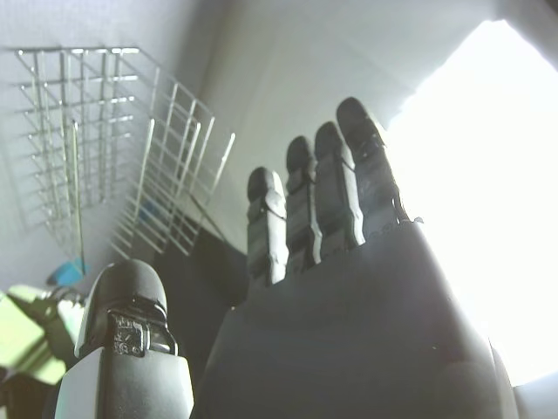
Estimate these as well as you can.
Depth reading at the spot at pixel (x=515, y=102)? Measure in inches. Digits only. 13.0
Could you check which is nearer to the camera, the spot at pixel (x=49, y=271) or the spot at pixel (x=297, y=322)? spot at pixel (x=297, y=322)
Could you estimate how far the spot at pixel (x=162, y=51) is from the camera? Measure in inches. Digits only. 13.3
